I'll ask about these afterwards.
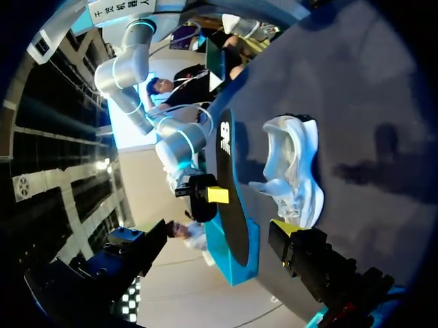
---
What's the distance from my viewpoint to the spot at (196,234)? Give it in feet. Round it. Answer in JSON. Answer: {"answer_ft": 5}
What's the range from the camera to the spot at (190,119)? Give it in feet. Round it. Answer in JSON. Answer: {"answer_ft": 7}
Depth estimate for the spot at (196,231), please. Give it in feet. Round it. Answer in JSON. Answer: {"answer_ft": 5}
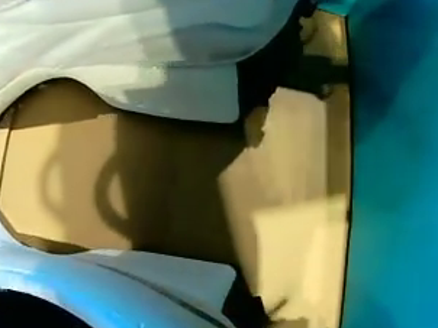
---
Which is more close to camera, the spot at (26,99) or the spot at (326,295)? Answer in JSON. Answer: {"answer": "spot at (326,295)"}
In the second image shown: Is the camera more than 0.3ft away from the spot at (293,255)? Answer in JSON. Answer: {"answer": true}
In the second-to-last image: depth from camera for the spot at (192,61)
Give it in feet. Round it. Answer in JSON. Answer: {"answer_ft": 7}
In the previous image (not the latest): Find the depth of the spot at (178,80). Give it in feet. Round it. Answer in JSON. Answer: {"answer_ft": 4}
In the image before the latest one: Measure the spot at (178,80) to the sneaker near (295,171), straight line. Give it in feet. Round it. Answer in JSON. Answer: {"answer_ft": 5}
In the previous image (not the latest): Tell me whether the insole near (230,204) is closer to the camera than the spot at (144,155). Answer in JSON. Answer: {"answer": true}
